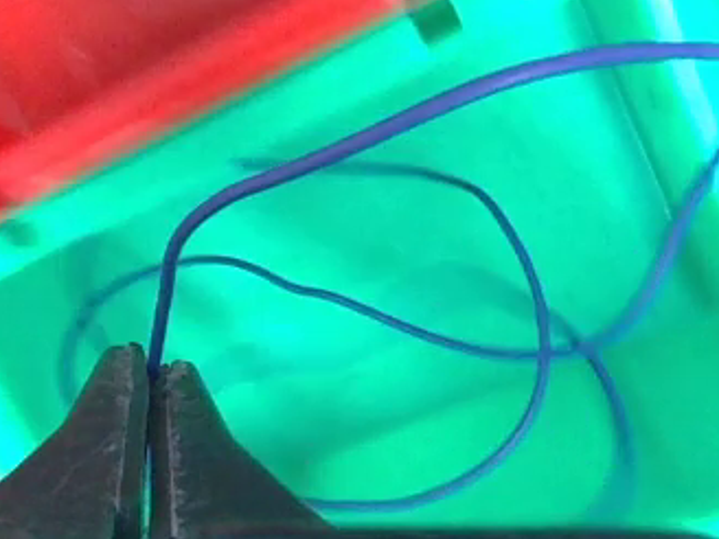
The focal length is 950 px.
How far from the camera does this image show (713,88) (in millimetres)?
203

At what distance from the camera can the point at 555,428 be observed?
0.822 feet

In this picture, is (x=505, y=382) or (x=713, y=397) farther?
(x=505, y=382)

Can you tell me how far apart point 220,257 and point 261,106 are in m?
0.092

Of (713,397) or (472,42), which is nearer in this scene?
(472,42)

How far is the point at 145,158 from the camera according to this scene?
17.5cm

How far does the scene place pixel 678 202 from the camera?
0.240m

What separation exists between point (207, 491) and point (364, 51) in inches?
3.87

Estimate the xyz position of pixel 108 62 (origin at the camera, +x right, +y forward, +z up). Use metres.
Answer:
(-0.066, 0.244, 0.055)

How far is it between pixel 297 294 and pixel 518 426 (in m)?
0.067

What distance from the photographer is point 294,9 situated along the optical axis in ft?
0.540

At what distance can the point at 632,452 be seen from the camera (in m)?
0.227

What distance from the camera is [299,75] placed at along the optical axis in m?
0.169

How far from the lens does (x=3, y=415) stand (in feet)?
0.639

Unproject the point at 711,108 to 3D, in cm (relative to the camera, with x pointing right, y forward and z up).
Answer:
(6.8, 20.4, 3.2)

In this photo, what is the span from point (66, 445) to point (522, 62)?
160mm

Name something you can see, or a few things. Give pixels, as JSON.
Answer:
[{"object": "wire", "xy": [395, 125]}]

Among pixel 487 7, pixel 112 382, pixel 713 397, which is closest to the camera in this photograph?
pixel 112 382
